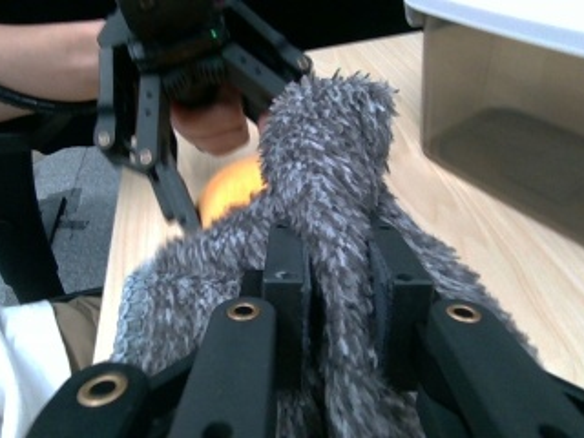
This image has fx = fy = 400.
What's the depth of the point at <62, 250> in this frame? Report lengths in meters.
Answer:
1.272m
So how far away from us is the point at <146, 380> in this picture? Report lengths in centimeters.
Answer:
6.0cm
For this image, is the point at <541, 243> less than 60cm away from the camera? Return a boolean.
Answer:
true
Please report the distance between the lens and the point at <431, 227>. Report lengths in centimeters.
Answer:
28.2cm
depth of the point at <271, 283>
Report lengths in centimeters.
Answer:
7.3cm
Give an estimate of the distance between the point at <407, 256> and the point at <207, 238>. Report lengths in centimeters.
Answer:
4.9cm
